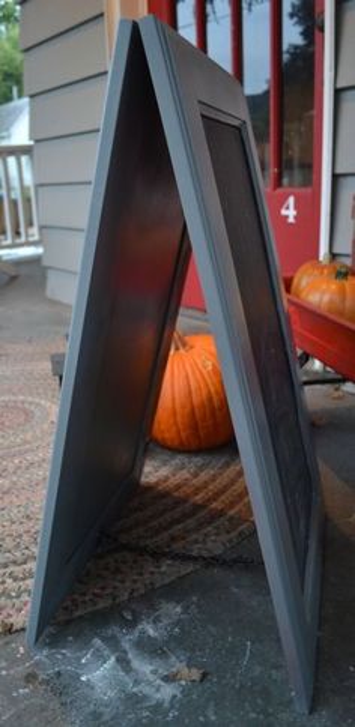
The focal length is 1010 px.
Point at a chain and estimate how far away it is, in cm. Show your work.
Position in the image: (176, 555)
Endpoints: (100, 546), (262, 561)
Size in the image = √((262 − 100)² + (561 − 546)²) = 163 px
Physical size ≈ 34.3 cm
Distance from the camera = focal length × physical size / size in the image = 1010 × 34.3 / 163 = 212.5 cm
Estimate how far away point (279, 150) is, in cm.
327.2
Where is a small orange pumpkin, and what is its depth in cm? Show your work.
Position in the image: (193, 397)
Endpoints: (191, 451), (193, 335)
Size in the image = √((193 − 191)² + (451 − 335)²) = 116 px
Physical size ≈ 28.7 cm
Distance from the camera = focal length × physical size / size in the image = 1010 × 28.7 / 116 = 249.9 cm
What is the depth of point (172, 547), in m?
2.12
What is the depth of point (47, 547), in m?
1.84
